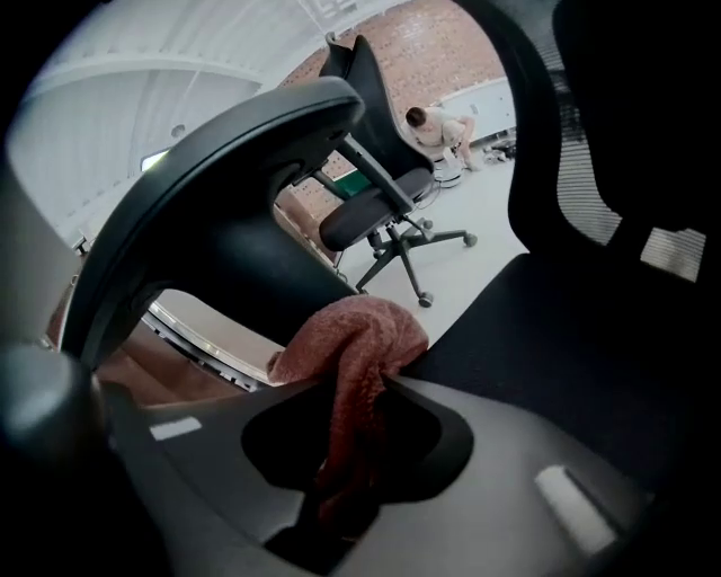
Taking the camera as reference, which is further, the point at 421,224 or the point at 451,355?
the point at 421,224

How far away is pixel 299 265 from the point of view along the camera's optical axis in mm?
96

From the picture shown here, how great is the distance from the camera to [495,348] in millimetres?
103

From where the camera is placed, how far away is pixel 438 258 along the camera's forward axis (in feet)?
2.74

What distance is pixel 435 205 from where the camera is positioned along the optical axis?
3.980ft

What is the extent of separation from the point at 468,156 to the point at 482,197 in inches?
29.86

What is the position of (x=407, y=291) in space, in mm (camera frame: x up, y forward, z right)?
(-4, 829, 222)

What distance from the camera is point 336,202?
109.72 inches

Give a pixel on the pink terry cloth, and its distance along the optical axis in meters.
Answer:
[357,351], 0.093 meters

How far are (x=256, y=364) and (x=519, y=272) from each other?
0.71 metres

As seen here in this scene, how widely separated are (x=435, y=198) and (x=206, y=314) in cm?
164.7

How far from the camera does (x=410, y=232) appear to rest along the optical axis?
906mm

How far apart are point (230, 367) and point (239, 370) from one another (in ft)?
0.10

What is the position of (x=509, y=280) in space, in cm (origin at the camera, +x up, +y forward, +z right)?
(1.0, 13.6, 14.4)

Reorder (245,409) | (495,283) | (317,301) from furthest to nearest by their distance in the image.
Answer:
(495,283) → (317,301) → (245,409)

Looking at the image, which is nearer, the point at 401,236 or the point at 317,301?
the point at 317,301

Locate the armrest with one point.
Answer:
(214, 169)

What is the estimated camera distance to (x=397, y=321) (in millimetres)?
109

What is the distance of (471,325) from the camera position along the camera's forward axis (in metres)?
0.13
